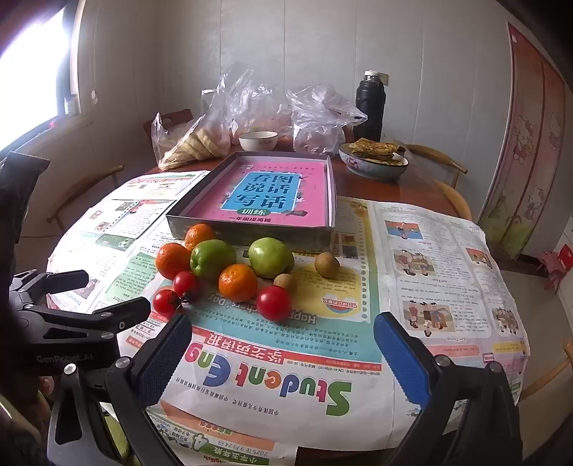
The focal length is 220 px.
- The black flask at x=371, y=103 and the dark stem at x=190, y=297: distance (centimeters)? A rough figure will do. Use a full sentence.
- distance from the black flask at x=371, y=103 to the dark stem at x=190, y=297 is roughly 72 centimetres
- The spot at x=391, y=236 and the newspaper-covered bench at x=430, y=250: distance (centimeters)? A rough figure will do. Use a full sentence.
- distance from the spot at x=391, y=236 to the newspaper-covered bench at x=430, y=250 is roughly 7 centimetres
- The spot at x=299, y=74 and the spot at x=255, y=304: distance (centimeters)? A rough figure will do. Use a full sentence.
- distance from the spot at x=299, y=74 to the spot at x=255, y=304 is roughly 126 centimetres
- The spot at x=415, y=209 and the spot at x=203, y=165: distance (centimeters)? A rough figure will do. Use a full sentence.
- distance from the spot at x=415, y=209 to the spot at x=203, y=165 is roughly 52 centimetres
